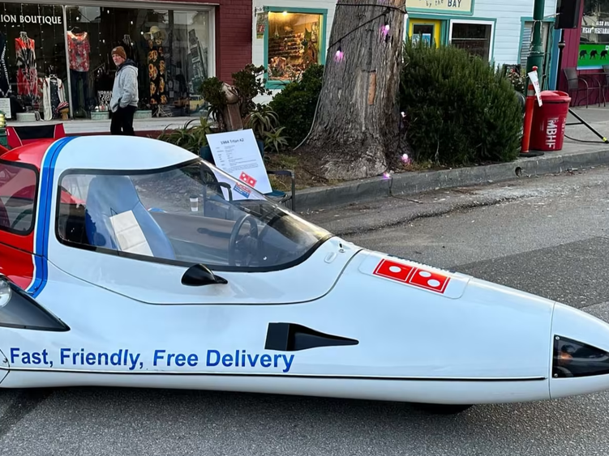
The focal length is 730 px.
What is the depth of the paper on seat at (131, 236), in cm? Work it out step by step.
Opposite edges: (125, 211), (146, 255)
Real span: about 24.4 cm
Span in the image = sqrt((146 - 125)^2 + (255 - 211)^2) = 49 px
Depth = focal length * real span / span in the image = 730 * 24.4 / 49 = 363.5 cm
